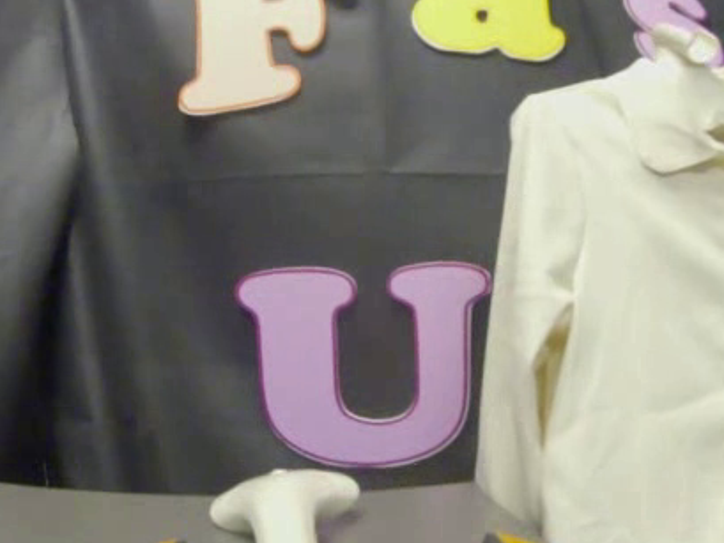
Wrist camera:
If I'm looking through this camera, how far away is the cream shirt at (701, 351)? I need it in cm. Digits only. 37.2
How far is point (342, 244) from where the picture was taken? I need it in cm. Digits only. 71.9
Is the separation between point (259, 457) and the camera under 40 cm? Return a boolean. false
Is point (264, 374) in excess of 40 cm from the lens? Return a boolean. true
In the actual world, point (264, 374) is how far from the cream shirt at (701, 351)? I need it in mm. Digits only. 517
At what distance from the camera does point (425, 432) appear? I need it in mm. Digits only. 708
